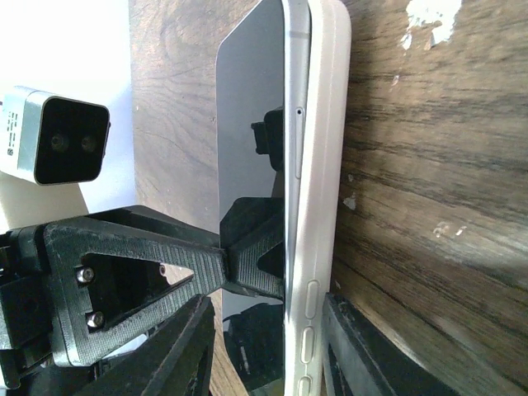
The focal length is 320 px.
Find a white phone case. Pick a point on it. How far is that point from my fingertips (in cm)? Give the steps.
Where the fingertips would meet: pixel (267, 314), depth ≈ 9.5 cm
White phone case: pixel (331, 18), depth ≈ 7.8 cm
Forward = object depth - fingertip depth = 7.8 - 9.5 = -1.7 cm
Right of the fingertips ≈ 1.5 cm
Down from the fingertips ≈ -7.8 cm
Straight-line distance = √(forward² + right² + down²) = √((-1.7)² + 1.5² + (-7.8)²) = 8.1 cm
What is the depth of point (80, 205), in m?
0.191
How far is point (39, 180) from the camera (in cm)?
14.9
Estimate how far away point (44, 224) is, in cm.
14.0
